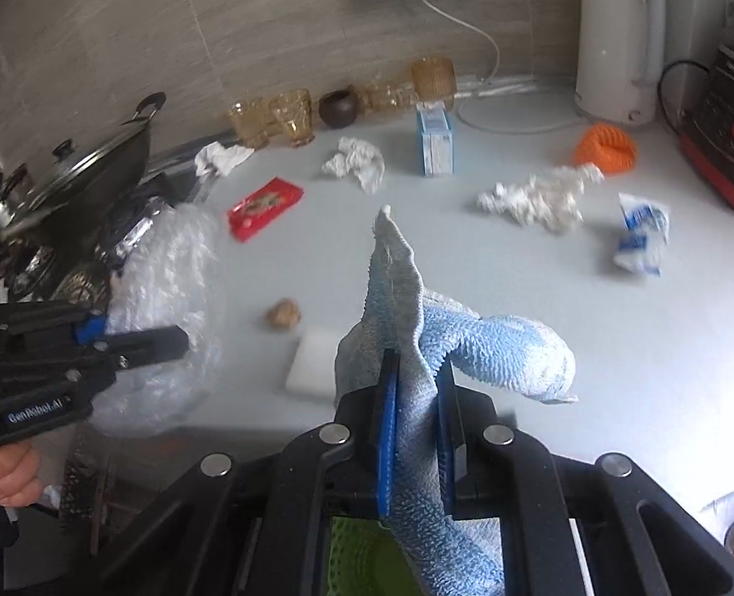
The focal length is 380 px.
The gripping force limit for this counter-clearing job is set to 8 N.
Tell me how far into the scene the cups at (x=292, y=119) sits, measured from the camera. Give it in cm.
Around 59.3 cm.

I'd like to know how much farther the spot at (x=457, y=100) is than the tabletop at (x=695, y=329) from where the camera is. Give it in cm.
36.0 cm behind.

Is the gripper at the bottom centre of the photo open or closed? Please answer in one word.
Closed

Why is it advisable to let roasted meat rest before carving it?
Resting allows the juices to redistribute, so that less liquid is lost when the meat is cut.

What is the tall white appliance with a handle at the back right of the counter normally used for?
It is normally used for boiling water.

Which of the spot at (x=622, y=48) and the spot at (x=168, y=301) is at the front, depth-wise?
Going with the spot at (x=168, y=301).

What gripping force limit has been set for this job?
8 N

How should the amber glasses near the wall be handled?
They should be gripped gently and set down softly, as glass can chip or break.

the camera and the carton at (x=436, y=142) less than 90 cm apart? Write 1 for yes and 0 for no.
1

